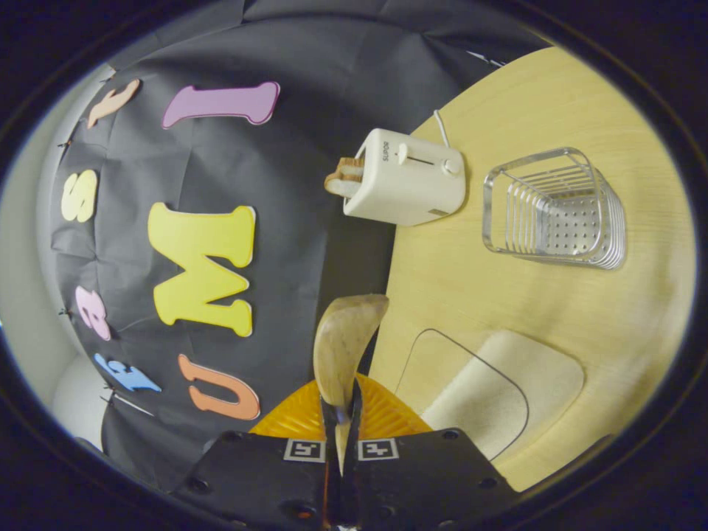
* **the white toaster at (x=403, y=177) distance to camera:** 328 mm
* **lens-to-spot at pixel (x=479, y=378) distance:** 267 mm
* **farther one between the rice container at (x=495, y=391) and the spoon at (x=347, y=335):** The rice container
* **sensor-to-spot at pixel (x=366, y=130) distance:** 532 mm
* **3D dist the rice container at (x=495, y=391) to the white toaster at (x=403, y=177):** 352 mm
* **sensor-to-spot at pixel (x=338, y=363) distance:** 102 mm
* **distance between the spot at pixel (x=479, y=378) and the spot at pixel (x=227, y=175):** 631 mm
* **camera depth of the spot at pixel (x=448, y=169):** 338 mm
